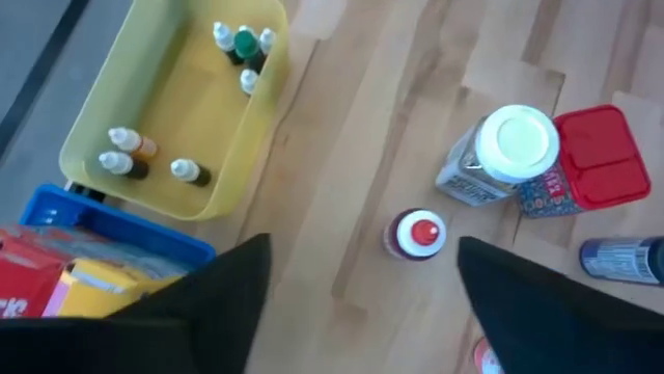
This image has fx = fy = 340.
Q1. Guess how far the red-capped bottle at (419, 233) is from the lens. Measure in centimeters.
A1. 19.2cm

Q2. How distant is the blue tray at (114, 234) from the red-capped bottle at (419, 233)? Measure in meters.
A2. 0.257m

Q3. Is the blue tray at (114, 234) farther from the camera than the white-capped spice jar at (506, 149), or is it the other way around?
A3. the blue tray

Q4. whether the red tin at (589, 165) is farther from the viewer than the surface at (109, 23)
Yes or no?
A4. no

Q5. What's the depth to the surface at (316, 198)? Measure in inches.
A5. 11.9in

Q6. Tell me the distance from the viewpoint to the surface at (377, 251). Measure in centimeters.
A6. 29.2cm

